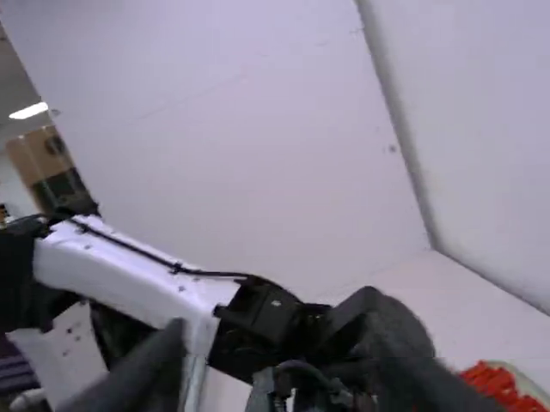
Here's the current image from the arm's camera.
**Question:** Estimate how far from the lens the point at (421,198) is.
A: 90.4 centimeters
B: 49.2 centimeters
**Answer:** A

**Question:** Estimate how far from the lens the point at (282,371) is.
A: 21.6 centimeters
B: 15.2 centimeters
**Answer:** A

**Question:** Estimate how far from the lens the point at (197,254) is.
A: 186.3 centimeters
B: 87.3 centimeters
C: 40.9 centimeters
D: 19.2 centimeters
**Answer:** B

